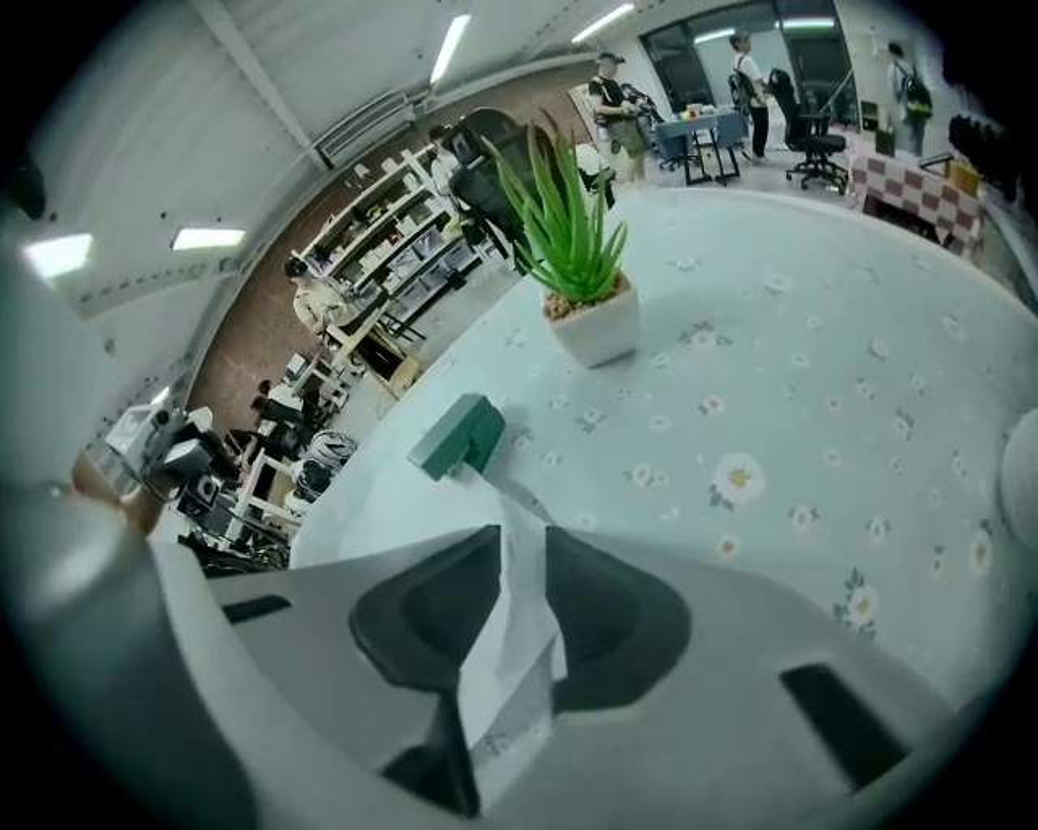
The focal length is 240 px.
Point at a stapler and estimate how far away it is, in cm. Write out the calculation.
Position in the image: (458, 435)
Opposite edges: (432, 477), (495, 407)
Apparent size = sqrt((495 - 432)^2 + (477 - 407)^2) = 94 px
Physical size: about 5.9 cm
Distance = focal length * physical size / apparent size = 240 * 5.9 / 94 = 15.1 cm
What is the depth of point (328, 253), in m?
2.554
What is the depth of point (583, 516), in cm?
11.1
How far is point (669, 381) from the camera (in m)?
0.123
